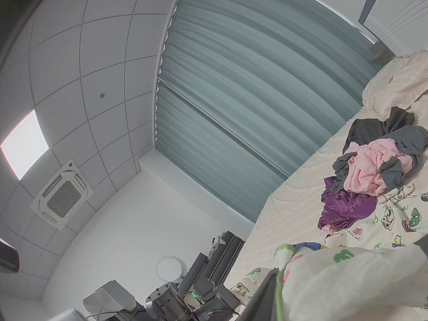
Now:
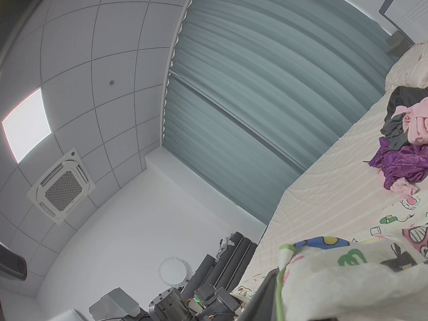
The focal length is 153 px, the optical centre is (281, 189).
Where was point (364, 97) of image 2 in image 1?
[344, 108]
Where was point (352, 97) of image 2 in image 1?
[331, 108]
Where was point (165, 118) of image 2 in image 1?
[157, 122]
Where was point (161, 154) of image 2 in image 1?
[154, 156]
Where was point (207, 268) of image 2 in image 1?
[201, 266]
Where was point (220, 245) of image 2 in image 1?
[212, 243]
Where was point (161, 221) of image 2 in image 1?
[157, 221]
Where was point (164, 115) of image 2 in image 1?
[156, 120]
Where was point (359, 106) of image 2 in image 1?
[339, 118]
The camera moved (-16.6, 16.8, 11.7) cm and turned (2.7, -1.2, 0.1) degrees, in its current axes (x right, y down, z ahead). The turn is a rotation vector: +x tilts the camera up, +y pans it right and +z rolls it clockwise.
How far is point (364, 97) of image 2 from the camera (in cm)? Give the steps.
Same point in image 1: (344, 108)
Lens distortion: too large to triangulate
Depth ≈ 123.8 cm
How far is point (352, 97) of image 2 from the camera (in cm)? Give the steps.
Same point in image 1: (331, 108)
Lens distortion: too large to triangulate
Depth ≈ 128.3 cm
